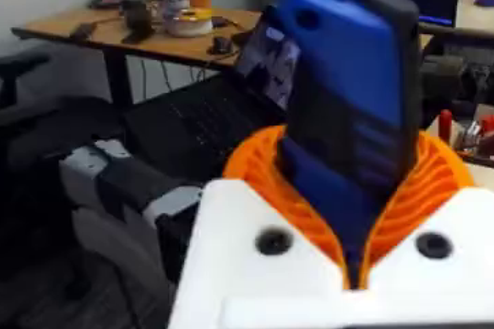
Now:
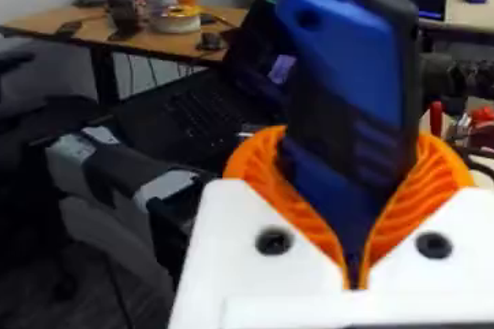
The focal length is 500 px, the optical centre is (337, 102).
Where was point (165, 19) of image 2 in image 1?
[178, 22]
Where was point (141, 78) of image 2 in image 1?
[154, 82]
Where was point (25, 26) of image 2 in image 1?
[41, 28]
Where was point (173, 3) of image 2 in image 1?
[186, 6]
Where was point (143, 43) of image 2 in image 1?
[157, 46]
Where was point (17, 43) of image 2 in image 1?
[33, 45]
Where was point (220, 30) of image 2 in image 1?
[231, 34]
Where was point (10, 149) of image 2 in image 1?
[25, 150]
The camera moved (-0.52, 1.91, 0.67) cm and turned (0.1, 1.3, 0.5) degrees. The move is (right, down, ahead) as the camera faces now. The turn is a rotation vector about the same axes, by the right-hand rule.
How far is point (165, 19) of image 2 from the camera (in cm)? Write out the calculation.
Same point in image 1: (178, 22)
Lens distortion: small
Corrected for the turn = (178, 22) rotated by (-0.1, -1.3, -0.5) degrees = (165, 24)
Shift in y = 24 - 19 = 5 px, too small to triangulate
Depth ≈ 187.3 cm
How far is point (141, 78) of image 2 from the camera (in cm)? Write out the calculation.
Same point in image 1: (154, 82)
Lens distortion: small
Corrected for the turn = (154, 82) rotated by (-0.1, -1.3, -0.5) degrees = (141, 84)
Shift in y = 84 - 78 = 6 px, too small to triangulate
Depth ≈ 283.6 cm
